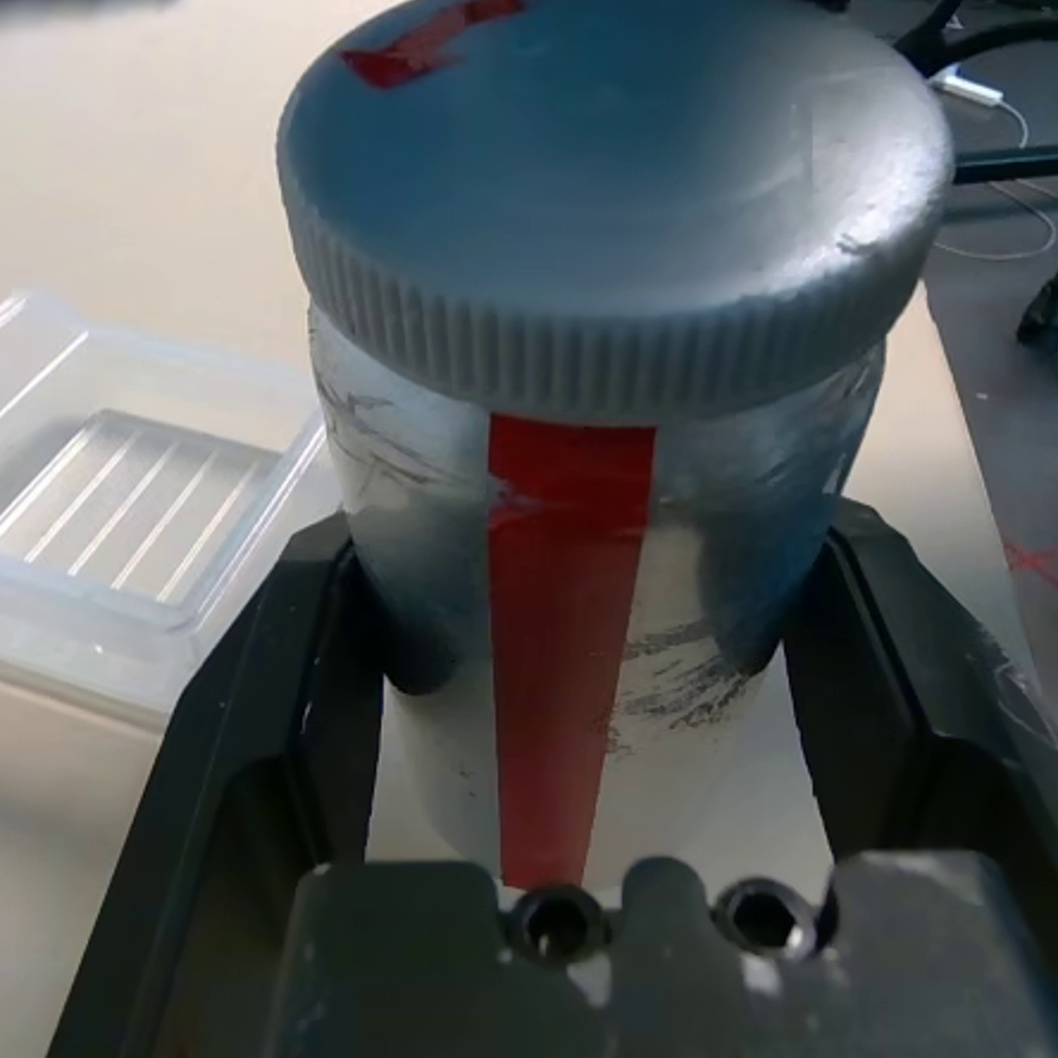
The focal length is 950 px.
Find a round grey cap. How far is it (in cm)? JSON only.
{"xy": [627, 194], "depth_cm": 6.6}
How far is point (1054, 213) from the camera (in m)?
1.890
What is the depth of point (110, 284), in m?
0.324
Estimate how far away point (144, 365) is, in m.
0.288
